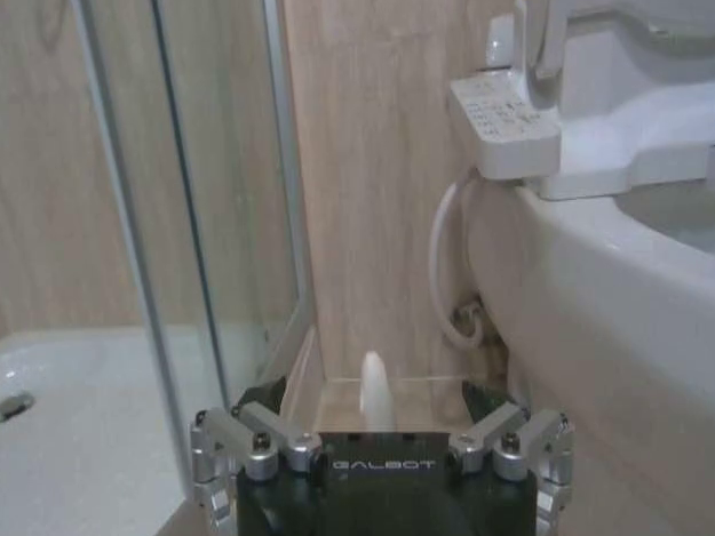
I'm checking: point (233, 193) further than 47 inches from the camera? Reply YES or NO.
NO

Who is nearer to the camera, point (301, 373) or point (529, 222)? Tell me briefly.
Point (529, 222) is closer.

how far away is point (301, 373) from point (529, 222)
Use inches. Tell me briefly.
20.2 inches

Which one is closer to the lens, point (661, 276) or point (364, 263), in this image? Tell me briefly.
Looks like point (661, 276).

